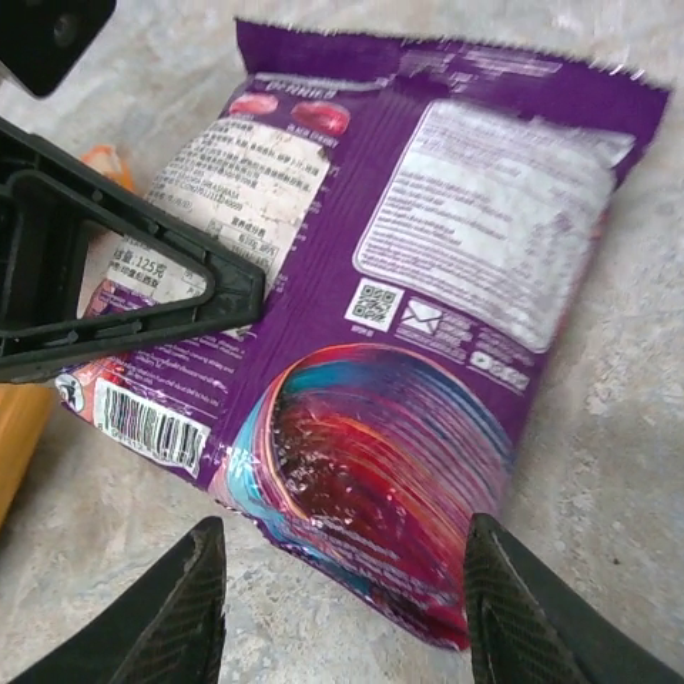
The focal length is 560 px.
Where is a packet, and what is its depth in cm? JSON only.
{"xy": [416, 188], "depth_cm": 14.9}
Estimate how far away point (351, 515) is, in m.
0.125
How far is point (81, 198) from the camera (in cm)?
13.7
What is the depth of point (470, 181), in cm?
14.8
